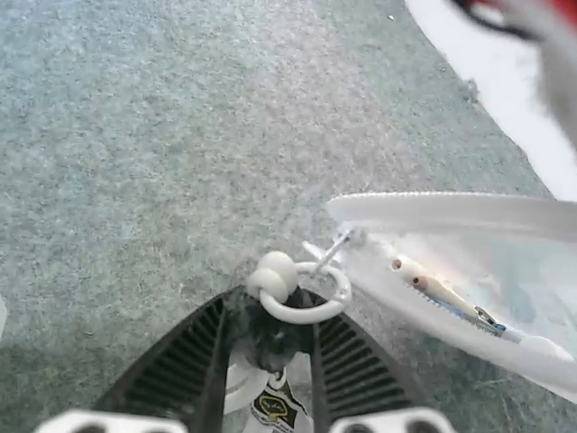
* **distant one of point [174, 357], point [460, 33]:** Point [460, 33]
* **Euclidean point [185, 392]–point [466, 67]:** 0.506 m
* **point [154, 380] camera distance:** 0.086 m
* **point [532, 57] observed depth:** 0.423 m
